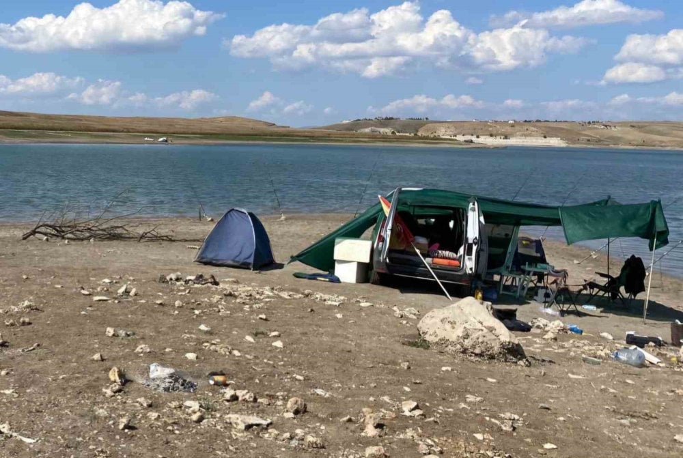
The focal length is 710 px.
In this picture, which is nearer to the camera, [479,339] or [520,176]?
[479,339]

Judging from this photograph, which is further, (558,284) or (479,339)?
(558,284)

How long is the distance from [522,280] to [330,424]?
893cm

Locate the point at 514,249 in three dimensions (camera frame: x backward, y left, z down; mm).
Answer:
(-15164, -3672, 435)

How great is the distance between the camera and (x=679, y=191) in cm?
4494

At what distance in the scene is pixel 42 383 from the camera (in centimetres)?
662

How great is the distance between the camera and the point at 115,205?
28281 millimetres

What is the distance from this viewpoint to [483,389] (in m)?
7.71

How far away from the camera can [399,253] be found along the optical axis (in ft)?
46.3

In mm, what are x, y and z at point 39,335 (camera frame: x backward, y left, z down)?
(-8000, 3374, 1192)

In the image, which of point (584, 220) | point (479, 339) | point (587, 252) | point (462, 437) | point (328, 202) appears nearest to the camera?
point (462, 437)

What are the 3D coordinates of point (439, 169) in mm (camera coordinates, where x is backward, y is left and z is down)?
(-62406, -8555, -5187)

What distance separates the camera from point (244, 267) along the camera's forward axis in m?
14.8

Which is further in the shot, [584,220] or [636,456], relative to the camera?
[584,220]

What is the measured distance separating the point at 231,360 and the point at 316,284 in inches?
235

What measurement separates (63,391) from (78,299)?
137 inches

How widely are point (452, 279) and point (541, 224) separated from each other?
2624 mm

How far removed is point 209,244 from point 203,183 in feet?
82.8

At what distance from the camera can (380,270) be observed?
13.7m

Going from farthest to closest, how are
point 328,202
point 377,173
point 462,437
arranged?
point 377,173
point 328,202
point 462,437

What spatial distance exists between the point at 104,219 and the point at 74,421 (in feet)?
61.3

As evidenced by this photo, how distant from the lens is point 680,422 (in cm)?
739

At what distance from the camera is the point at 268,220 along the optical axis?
24562 millimetres
